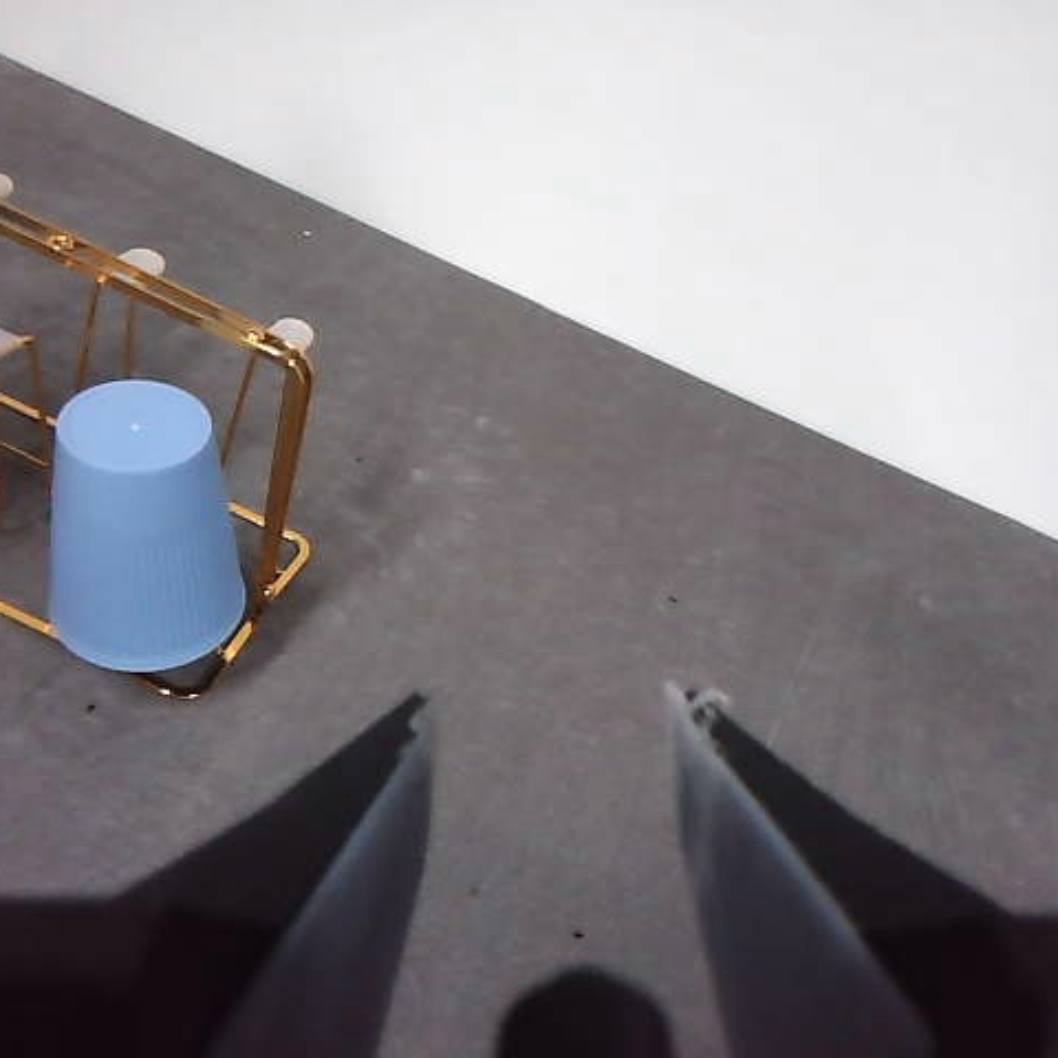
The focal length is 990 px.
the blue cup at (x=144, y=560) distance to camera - 0.395 m
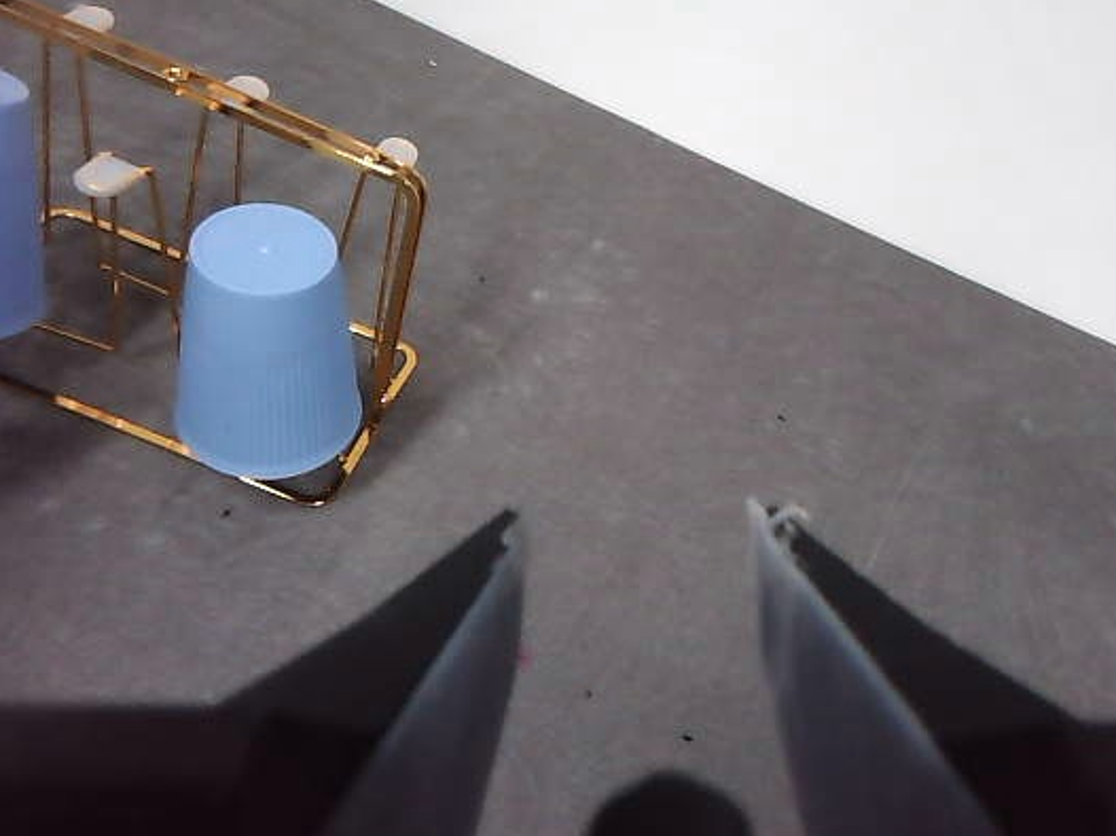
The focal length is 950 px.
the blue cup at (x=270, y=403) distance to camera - 0.408 m
